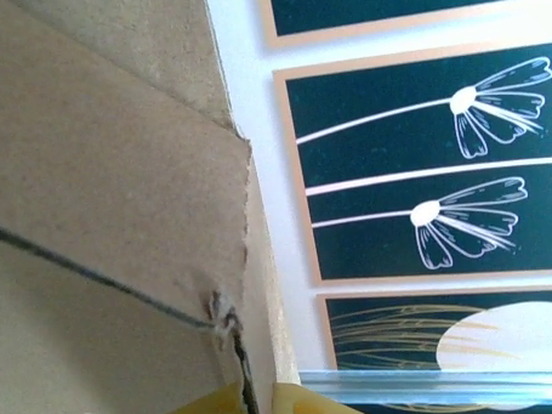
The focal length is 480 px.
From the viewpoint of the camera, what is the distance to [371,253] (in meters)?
0.625

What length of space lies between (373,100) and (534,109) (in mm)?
153

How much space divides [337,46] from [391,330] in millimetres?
464

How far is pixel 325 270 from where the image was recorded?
25.85 inches

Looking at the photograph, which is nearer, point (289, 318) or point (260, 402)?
point (260, 402)

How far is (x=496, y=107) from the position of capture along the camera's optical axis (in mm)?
474

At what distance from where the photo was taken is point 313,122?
1.634 ft

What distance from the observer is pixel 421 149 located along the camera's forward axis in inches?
20.18

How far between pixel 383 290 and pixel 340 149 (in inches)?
9.86

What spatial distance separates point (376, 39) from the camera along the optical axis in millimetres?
437

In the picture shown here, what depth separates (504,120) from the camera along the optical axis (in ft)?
1.584

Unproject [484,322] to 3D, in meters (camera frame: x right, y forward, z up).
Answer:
(0.305, 0.706, -0.169)

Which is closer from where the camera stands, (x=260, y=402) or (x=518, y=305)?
(x=260, y=402)

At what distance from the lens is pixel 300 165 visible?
0.538 meters

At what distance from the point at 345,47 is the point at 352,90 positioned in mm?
44

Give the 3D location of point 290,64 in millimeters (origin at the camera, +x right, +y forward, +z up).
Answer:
(13, 458, 133)

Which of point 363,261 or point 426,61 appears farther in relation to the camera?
point 363,261

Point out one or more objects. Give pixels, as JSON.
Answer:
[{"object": "paper box", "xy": [49, 219]}]
